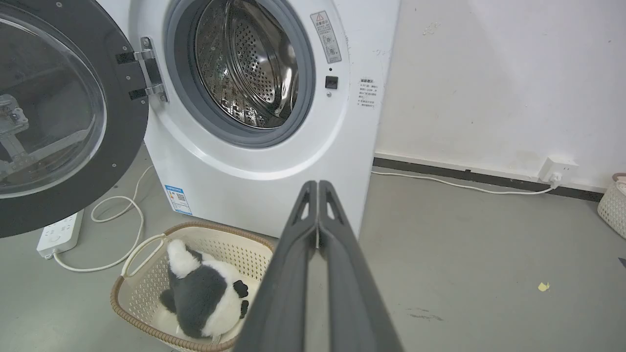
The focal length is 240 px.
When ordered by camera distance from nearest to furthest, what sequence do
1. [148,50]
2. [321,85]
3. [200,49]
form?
[321,85] → [148,50] → [200,49]

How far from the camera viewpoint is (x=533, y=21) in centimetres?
67.2

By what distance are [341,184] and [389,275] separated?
31.3cm

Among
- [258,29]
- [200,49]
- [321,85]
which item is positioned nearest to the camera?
[321,85]

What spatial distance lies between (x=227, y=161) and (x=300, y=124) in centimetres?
23.3

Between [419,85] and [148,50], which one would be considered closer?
[148,50]

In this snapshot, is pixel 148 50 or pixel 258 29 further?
pixel 258 29

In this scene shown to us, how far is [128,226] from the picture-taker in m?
0.769

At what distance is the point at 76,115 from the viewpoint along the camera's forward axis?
40.6cm

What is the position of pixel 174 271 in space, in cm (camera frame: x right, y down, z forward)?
(-29.4, 21.3, 50.6)

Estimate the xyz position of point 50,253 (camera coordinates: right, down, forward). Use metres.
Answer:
(-0.768, 0.239, 0.665)

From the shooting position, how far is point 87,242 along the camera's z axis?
712 mm

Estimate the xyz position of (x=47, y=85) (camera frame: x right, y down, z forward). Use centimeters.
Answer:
(-42.6, -13.9, 36.4)

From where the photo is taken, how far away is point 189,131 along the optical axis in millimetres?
600

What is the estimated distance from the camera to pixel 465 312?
0.557 m

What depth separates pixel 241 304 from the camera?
0.503m

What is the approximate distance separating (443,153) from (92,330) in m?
1.198

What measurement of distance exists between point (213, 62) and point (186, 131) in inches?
7.62

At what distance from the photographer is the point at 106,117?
1.440 ft

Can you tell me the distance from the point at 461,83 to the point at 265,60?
0.678m

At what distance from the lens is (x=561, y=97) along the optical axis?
74.9 cm

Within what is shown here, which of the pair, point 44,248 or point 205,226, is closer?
point 205,226

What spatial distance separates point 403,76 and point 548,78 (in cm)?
44.7
